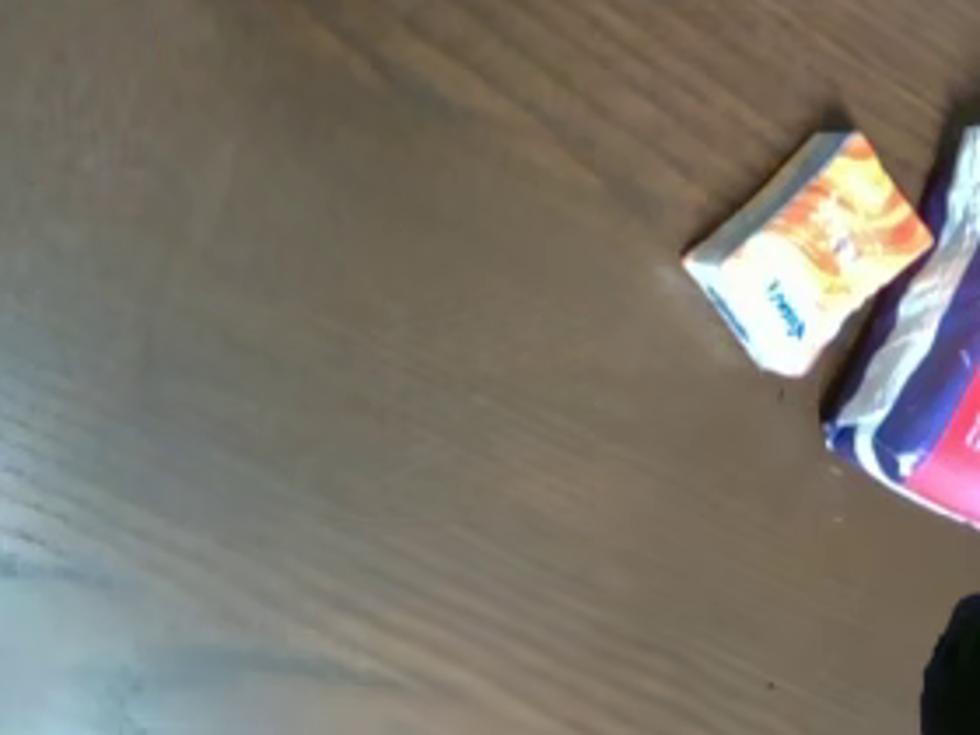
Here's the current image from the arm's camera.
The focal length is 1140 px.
**Any idea how wide the orange snack packet at 827,236 is?**
About 5.1 cm.

**Along its longest axis, how long is the orange snack packet at 827,236?**
Probably 7.3 cm.

**Depth to the orange snack packet at 827,236, please.**
38.4 cm, roughly.

